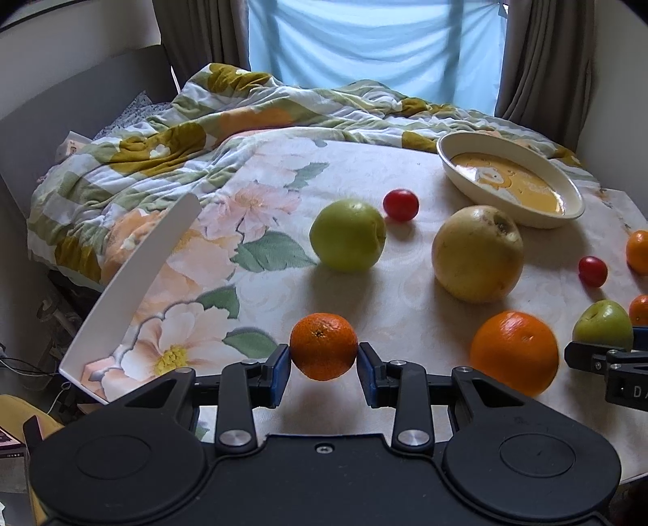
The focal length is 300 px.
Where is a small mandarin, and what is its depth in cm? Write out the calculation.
Position in the image: (324, 345)
Edges: (324, 312), (324, 381)
Size in pixels = 381 − 312 = 69 px
Real size ≈ 3.1 cm
Distance = focal length × real size ÷ size in pixels = 300 × 3.1 ÷ 69 = 13.5 cm
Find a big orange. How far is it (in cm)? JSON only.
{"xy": [514, 352], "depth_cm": 13.0}
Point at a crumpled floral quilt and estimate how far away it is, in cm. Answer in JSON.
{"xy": [161, 154], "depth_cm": 75.0}
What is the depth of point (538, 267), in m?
0.220
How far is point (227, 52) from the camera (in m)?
1.075
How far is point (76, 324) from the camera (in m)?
0.803
